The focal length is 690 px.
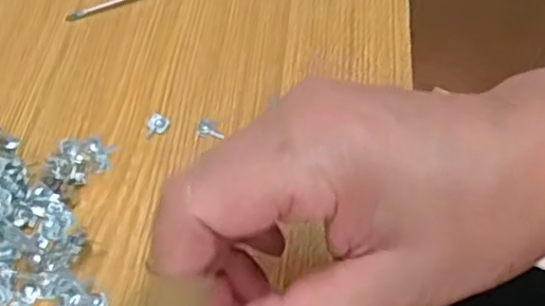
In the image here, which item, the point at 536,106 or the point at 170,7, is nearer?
the point at 536,106

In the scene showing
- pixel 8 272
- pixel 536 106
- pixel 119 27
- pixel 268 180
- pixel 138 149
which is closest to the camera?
pixel 268 180

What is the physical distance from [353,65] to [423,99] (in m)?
0.148

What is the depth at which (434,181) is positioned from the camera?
0.195 metres

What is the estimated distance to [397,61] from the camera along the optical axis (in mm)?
369

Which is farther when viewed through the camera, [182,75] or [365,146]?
[182,75]

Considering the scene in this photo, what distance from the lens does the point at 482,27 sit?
1.068 meters

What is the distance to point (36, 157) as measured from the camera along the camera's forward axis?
322 millimetres

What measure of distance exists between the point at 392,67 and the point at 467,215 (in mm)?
180

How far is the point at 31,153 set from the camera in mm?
323

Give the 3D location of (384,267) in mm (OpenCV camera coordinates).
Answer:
(31, 32, 200)

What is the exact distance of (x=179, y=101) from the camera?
341 mm

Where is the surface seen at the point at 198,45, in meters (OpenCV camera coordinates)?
(-0.040, -0.058, 0.367)

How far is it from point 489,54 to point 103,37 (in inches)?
33.63

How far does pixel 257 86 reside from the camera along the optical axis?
1.160 feet

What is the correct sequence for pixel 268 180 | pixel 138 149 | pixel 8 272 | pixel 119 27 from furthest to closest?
pixel 119 27 → pixel 138 149 → pixel 8 272 → pixel 268 180

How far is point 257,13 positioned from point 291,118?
204 millimetres

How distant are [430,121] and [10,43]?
0.253 m

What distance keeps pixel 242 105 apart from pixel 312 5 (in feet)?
0.276

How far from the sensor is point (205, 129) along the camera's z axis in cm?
33.3

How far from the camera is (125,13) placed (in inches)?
14.82

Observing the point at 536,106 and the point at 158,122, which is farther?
the point at 158,122

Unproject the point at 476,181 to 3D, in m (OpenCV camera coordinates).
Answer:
(0.056, 0.008, 0.198)
